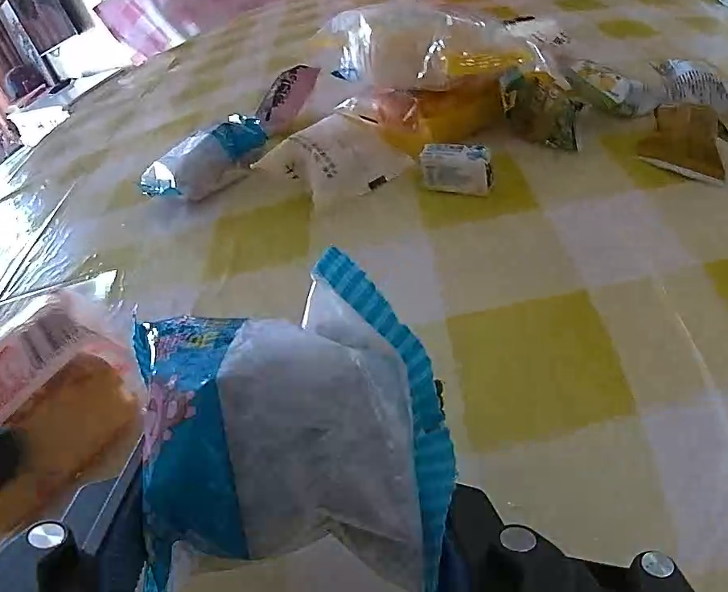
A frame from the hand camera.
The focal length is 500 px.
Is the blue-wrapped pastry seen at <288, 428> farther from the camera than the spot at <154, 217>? no
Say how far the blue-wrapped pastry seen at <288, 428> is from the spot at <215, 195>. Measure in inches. 10
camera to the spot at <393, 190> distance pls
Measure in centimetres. 26
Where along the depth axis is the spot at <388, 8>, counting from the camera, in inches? 10
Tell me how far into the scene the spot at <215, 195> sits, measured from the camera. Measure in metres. 0.31
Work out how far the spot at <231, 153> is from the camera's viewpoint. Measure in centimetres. 30
